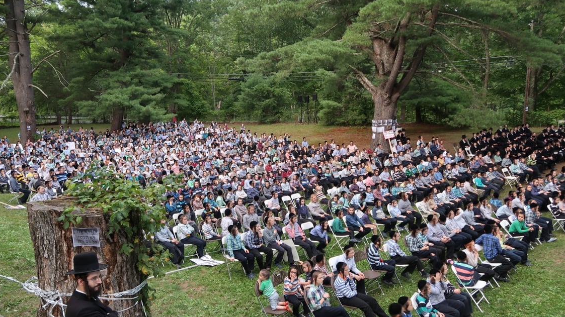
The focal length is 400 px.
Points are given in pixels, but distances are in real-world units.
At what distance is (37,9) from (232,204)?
88.7ft

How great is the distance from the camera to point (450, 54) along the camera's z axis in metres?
22.4

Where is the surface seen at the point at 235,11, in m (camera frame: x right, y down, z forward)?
(-4.96, -15.60, 42.14)

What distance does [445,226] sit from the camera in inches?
358

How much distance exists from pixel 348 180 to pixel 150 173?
286 inches

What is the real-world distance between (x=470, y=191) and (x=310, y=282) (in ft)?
27.7

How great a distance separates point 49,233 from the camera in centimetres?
347

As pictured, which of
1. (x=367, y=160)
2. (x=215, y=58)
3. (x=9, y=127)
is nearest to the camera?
(x=367, y=160)

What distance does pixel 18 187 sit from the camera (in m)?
13.1

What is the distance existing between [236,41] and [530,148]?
110 ft

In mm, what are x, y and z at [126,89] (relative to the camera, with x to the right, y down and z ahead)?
(-9607, -4243, 24448)

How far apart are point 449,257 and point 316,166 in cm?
782

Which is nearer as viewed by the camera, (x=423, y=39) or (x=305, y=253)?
(x=305, y=253)

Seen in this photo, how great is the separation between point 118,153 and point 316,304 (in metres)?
15.7

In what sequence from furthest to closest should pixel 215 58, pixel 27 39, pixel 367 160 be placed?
pixel 215 58, pixel 27 39, pixel 367 160

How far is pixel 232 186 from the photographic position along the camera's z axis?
13158 mm

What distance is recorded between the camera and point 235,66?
43.5 m

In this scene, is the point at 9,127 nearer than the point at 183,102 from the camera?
No

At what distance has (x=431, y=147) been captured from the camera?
18.0m

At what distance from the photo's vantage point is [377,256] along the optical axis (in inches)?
295

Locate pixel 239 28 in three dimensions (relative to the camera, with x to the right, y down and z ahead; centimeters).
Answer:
(-465, -1392, 4269)

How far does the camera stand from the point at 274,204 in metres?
11.5

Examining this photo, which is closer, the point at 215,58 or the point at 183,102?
the point at 183,102
